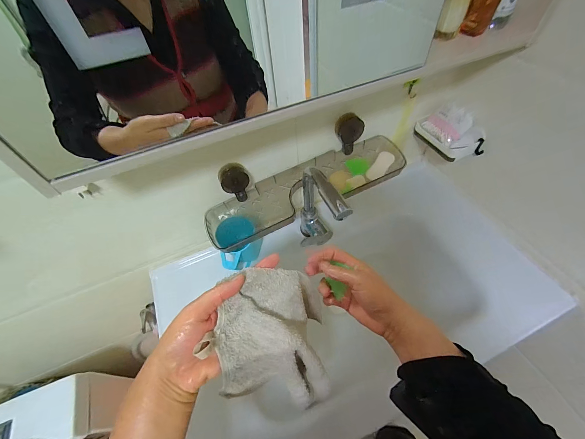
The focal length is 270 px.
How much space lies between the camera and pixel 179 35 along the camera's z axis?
0.654m

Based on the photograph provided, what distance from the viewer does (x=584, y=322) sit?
23.07 inches

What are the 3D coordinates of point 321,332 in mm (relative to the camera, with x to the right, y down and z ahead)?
(76, 294, 700)

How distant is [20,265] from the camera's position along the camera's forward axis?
0.594m

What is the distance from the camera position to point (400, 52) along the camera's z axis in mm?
668

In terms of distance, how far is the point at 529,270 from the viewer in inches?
23.70

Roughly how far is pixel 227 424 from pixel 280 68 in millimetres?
2444

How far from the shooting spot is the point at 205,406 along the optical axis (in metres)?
0.457

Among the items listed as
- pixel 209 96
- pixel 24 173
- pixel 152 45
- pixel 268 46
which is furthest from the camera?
pixel 268 46

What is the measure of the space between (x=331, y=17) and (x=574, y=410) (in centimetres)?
149.2

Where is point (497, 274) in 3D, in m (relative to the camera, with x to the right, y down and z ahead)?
(0.484, 0.129, 0.636)

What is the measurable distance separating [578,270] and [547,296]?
0.247 feet

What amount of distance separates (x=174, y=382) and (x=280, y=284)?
0.135m

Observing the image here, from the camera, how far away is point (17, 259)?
585mm

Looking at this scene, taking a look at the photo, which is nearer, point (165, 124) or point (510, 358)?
point (165, 124)

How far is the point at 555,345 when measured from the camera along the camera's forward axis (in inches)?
26.64

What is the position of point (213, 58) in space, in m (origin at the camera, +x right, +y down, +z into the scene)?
(-0.212, -0.434, 0.727)

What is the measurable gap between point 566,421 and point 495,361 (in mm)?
185

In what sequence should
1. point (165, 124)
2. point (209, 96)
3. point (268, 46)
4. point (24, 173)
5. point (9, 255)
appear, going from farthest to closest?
1. point (268, 46)
2. point (209, 96)
3. point (9, 255)
4. point (165, 124)
5. point (24, 173)

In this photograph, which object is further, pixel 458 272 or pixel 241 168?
pixel 458 272

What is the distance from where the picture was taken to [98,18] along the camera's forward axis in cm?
58.3

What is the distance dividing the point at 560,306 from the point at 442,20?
0.605 meters

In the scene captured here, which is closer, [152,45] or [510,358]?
[152,45]
